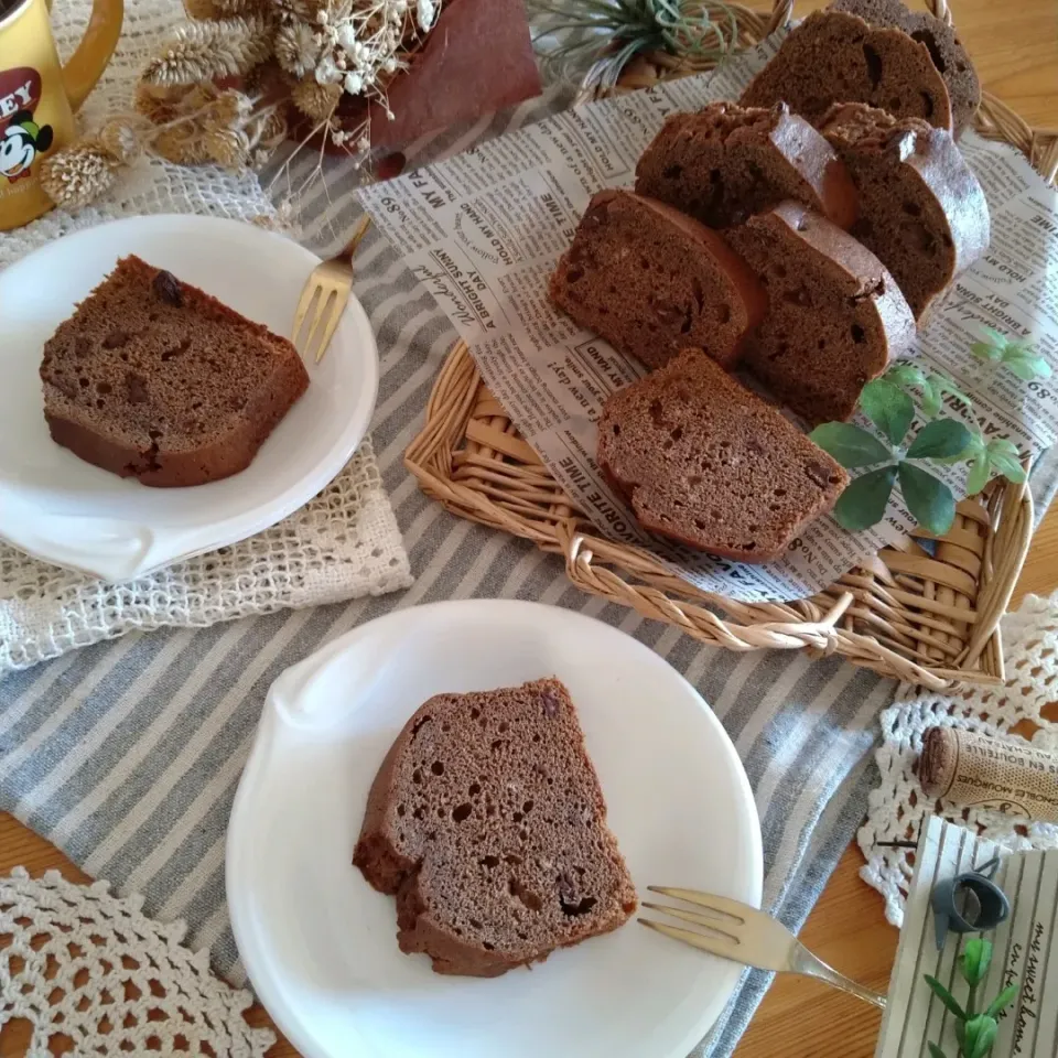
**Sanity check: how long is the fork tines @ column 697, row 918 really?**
0.028 m.

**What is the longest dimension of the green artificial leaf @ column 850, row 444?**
0.026 m.

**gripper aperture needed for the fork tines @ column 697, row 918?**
0.014 m.

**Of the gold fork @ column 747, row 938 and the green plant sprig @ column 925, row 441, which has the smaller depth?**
The gold fork.

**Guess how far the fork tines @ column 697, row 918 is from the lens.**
0.416 m.

